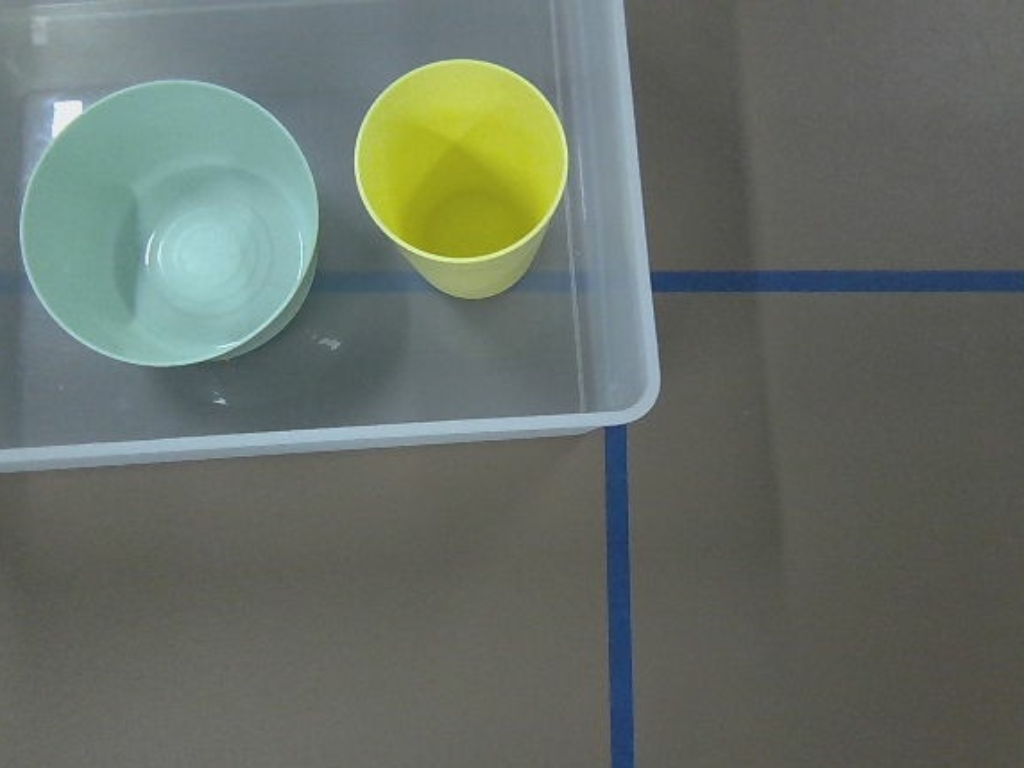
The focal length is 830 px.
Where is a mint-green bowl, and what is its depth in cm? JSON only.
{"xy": [170, 221], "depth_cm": 38.2}
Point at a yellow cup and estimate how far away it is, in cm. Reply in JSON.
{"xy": [462, 176], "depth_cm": 37.2}
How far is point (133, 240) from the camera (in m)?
0.381
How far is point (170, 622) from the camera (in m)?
0.361
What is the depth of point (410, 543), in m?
0.367
